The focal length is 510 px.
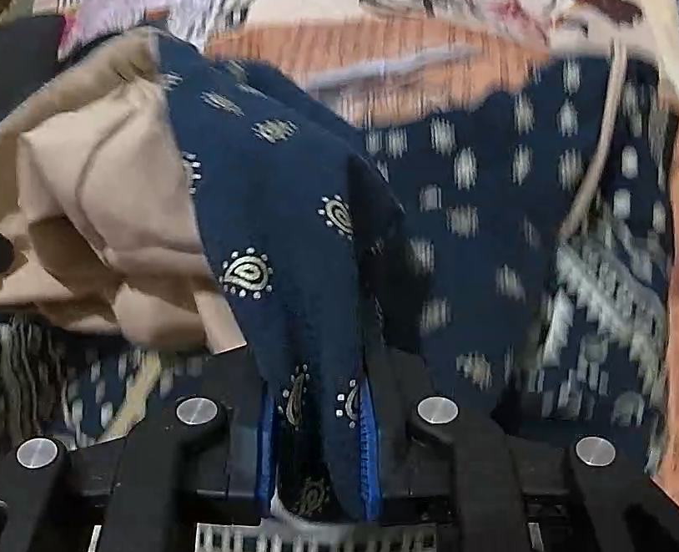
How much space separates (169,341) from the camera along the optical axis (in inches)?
7.70

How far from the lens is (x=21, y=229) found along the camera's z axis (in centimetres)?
19.3

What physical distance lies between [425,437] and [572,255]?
5.94 inches

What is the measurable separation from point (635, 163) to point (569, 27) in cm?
26.5

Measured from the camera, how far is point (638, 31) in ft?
1.285

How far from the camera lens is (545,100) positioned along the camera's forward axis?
19.4cm

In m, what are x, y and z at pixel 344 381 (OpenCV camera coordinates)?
(0.001, 0.018, 0.089)

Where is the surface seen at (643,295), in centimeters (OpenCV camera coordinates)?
(12.0, 1.2, 17.9)

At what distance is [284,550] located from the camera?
15.4 centimetres

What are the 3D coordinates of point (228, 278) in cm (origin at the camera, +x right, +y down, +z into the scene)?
(-2.0, 0.1, 9.1)

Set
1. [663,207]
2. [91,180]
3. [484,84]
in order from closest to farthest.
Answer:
[91,180], [663,207], [484,84]

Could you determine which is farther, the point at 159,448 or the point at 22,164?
the point at 22,164

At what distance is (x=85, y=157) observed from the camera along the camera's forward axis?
14.5 cm

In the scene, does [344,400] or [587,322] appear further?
[587,322]

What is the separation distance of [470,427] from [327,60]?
0.295 metres

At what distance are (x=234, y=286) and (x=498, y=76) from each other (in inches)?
9.37

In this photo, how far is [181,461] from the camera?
2.71 inches

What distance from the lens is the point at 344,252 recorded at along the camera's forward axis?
9.8cm

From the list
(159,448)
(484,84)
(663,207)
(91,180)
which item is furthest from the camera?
(484,84)

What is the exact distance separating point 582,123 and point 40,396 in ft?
0.974

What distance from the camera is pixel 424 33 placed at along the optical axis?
0.304 m

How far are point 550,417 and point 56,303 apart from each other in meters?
0.208

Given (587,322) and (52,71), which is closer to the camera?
(587,322)
